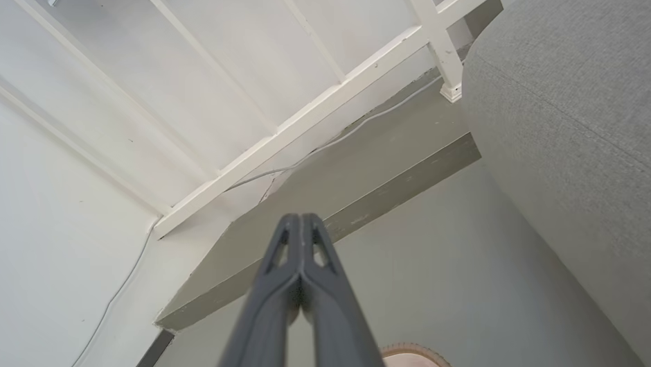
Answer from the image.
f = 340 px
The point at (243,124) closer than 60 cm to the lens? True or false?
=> false
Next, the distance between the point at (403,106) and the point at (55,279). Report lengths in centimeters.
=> 96.3
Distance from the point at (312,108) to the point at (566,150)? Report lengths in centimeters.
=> 54.5
